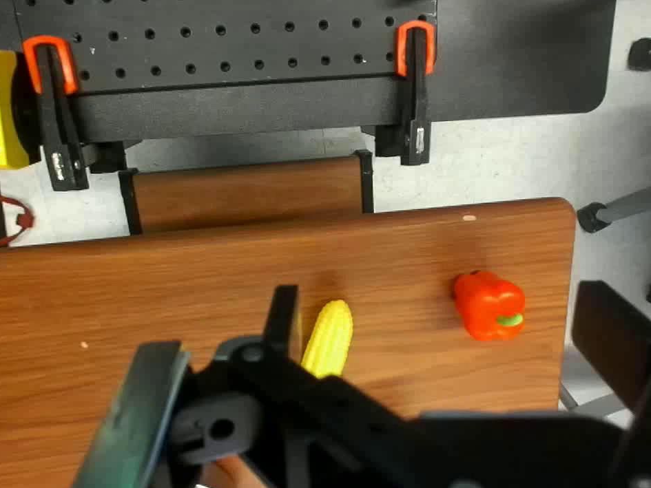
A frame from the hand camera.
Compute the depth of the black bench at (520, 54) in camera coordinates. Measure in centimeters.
The camera is separated from the black bench at (520, 54) by 43.8 cm.
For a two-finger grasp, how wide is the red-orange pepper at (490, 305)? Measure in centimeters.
The estimated width of the red-orange pepper at (490, 305) is 5.4 cm.
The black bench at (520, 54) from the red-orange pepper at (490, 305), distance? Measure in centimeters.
Straight-line distance, the black bench at (520, 54) to the red-orange pepper at (490, 305): 22.3 cm.
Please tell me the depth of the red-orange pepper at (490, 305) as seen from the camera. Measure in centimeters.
The red-orange pepper at (490, 305) is at a depth of 38.2 cm.
